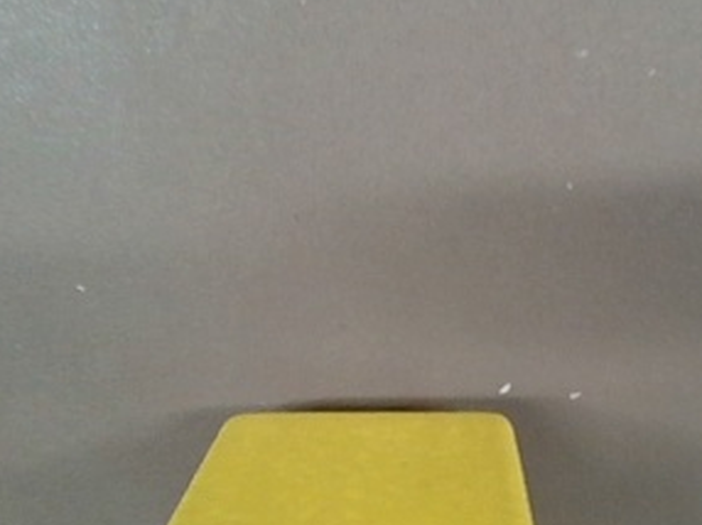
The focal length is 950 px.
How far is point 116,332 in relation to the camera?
0.184m

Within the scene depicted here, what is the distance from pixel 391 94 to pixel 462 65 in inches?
0.54

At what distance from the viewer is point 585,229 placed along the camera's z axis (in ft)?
0.562

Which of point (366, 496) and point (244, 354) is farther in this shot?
point (244, 354)

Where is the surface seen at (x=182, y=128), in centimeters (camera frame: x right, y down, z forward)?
(-3.0, -2.4, 17.5)

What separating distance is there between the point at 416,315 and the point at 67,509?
7.9 centimetres

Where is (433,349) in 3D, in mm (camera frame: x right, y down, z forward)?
(16, 16, 178)

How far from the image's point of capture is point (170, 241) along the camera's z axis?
0.179m

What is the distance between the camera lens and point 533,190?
6.73 inches

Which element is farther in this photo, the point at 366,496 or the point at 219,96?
the point at 219,96

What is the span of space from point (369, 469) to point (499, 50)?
0.077 m

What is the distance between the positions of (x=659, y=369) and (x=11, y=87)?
13.0cm

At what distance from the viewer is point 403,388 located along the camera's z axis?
18.0 centimetres

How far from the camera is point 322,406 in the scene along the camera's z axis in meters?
0.182

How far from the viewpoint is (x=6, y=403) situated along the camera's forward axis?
189 millimetres

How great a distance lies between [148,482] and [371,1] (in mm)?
101

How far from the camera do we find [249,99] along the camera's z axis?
173 mm

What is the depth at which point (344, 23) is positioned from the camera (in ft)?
0.554

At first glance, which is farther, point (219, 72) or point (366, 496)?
point (219, 72)

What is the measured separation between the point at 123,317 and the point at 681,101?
0.361 ft

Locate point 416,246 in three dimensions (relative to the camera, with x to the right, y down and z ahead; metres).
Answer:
(0.012, -0.003, 0.175)
